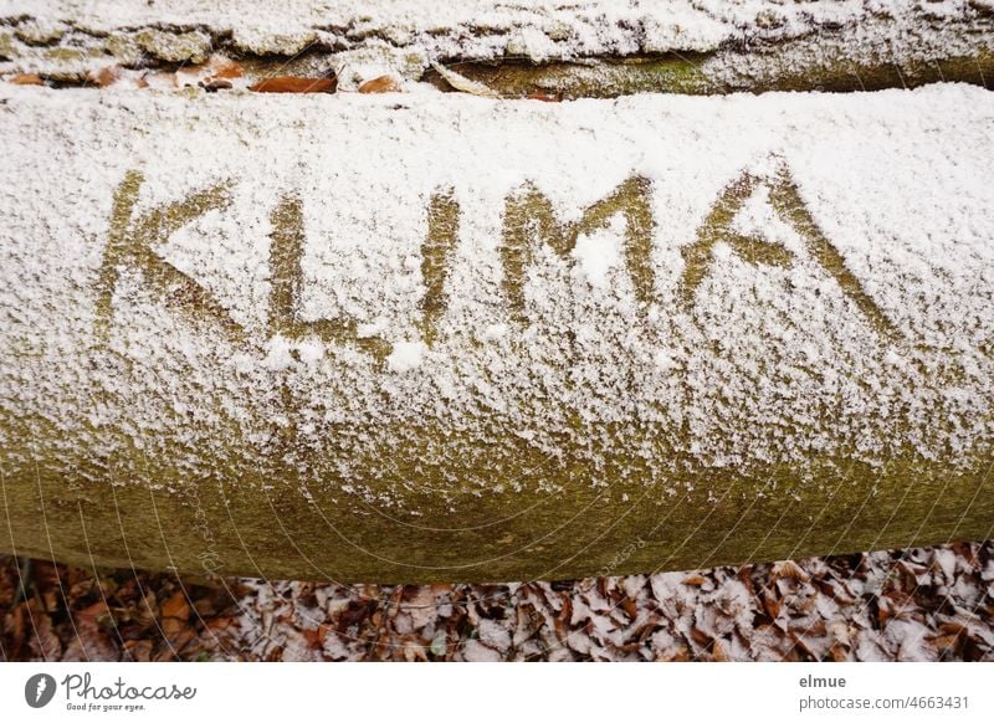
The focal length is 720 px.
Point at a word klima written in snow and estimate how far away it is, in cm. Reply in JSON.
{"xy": [444, 240], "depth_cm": 44.7}
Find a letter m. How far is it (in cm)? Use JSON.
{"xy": [565, 236], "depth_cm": 44.9}
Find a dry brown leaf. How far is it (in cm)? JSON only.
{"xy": [295, 85], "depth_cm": 56.3}
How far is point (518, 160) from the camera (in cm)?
47.4
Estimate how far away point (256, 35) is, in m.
0.553
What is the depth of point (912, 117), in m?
0.492
